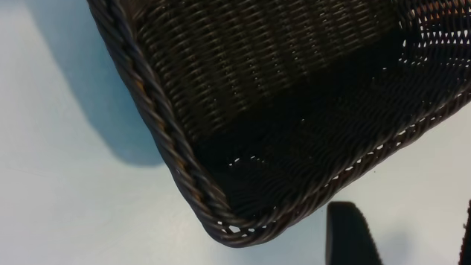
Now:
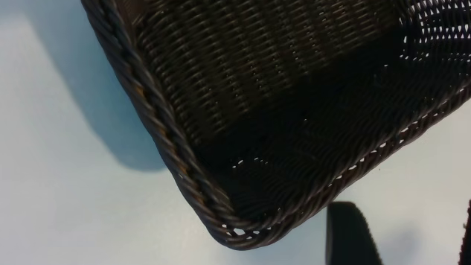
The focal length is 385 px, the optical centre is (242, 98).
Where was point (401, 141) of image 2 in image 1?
[398, 143]
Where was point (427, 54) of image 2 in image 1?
[426, 58]
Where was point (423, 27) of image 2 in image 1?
[422, 31]
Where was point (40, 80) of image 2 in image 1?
[39, 71]
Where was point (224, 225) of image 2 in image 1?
[219, 222]
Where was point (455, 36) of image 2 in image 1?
[454, 42]
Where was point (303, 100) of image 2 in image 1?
[302, 100]
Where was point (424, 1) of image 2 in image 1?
[424, 6]
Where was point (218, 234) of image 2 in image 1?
[213, 230]
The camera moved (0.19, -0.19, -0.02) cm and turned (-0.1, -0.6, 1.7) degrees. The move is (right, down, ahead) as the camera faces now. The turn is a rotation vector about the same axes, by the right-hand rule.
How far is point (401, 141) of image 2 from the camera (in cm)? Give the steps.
Same point in image 1: (398, 143)
Lens distortion: small
Corrected for the turn = (398, 143) rotated by (0.1, 0.6, -1.7) degrees = (404, 138)
Shift in x = 404 − 401 = 3 px, too small to triangulate
Estimated depth ≈ 26.0 cm
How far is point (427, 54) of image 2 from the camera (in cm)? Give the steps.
Same point in image 1: (426, 58)
Lens distortion: small
Corrected for the turn = (426, 58) rotated by (0.1, 0.6, -1.7) degrees = (430, 52)
Shift in x = 430 − 427 = 3 px, too small to triangulate
Estimated depth ≈ 32.3 cm
